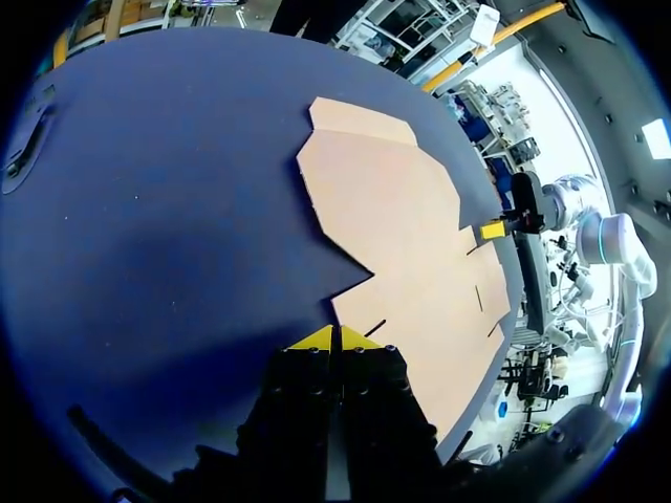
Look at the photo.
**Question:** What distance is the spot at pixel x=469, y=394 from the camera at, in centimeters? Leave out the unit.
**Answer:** 20.4

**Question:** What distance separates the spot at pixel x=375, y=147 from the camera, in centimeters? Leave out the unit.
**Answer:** 22.5

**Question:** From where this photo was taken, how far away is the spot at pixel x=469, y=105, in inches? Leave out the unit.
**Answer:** 120.7

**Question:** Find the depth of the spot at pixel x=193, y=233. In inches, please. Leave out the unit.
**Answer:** 4.2

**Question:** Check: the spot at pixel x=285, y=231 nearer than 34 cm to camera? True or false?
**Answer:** True

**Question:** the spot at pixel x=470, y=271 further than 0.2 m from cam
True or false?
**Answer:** True

